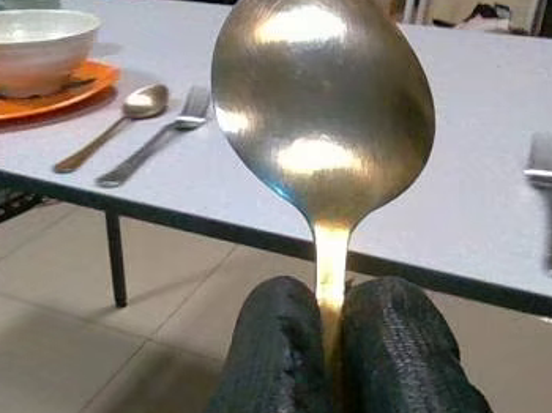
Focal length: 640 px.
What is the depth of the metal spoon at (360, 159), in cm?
12.6
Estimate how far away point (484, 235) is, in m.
0.393
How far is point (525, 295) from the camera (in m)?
0.341
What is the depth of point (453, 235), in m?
0.393
